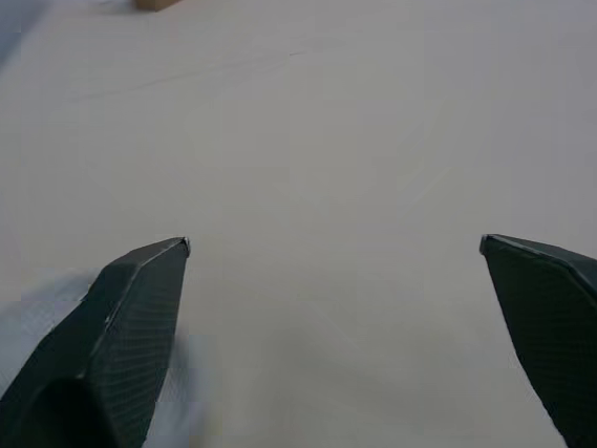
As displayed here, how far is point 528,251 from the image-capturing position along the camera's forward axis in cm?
8.3

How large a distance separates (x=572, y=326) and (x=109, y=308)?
0.249ft

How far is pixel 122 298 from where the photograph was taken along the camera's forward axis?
0.213 ft

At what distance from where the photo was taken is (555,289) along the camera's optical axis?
0.243 ft

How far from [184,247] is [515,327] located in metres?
0.08

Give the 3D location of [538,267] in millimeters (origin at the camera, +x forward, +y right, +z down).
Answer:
(79, 45, 8)

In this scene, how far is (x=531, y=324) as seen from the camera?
8.2 centimetres

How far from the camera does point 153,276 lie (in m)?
0.08

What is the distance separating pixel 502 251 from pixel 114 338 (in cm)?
7.9

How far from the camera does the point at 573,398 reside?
2.80 inches

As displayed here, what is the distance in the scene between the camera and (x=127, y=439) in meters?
0.06

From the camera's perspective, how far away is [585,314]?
67mm

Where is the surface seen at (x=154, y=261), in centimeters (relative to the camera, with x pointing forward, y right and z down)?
(7.9, -2.8, 0.7)

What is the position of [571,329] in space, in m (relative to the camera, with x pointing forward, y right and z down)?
(0.071, 0.046, 0.018)

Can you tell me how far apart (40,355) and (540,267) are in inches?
3.36

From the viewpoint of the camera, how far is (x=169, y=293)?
0.09 m
